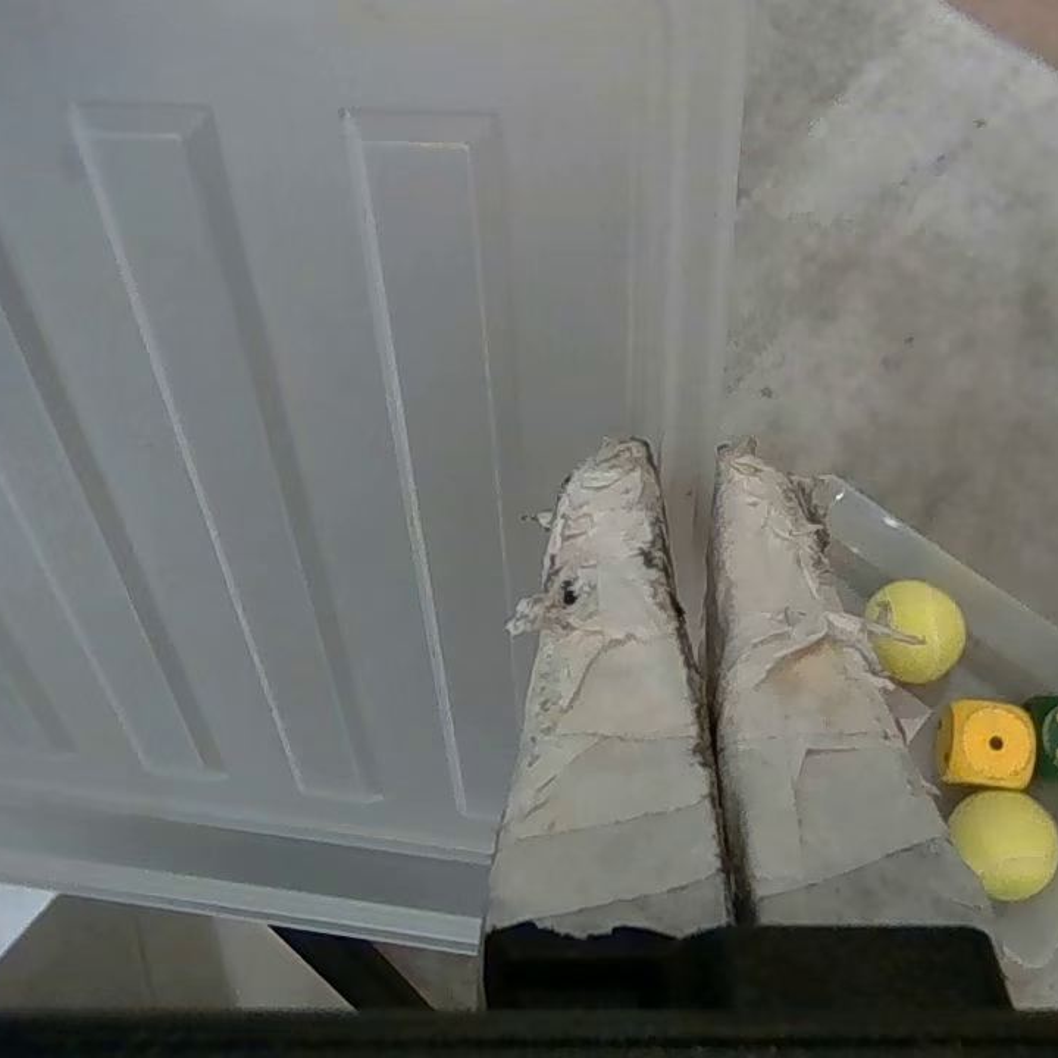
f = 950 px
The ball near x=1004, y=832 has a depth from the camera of 0.551 m.
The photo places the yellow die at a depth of 0.575 m.
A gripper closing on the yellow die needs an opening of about 0.057 m.
